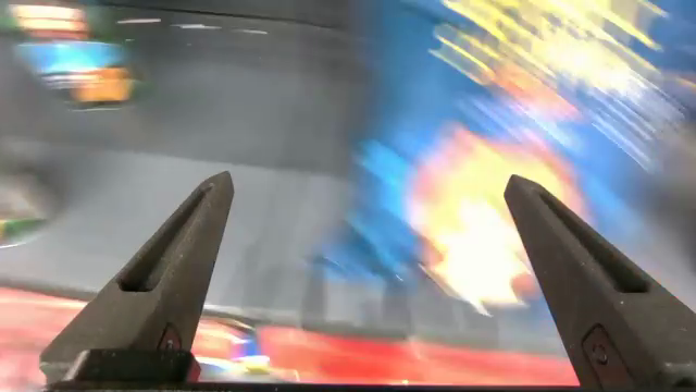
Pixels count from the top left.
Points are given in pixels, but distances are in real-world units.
point (600,82) to point (218,195) straight line:
21.8 cm
farther one between point (218,195) and point (408,296):
point (408,296)
point (178,357)/point (212,369) closer to camera:
point (178,357)
deeper object, point (546,343) vs point (581,33):
point (546,343)
measured depth of point (600,82):
20.3 cm
point (408,296) distance from point (212,369):
14.5 cm
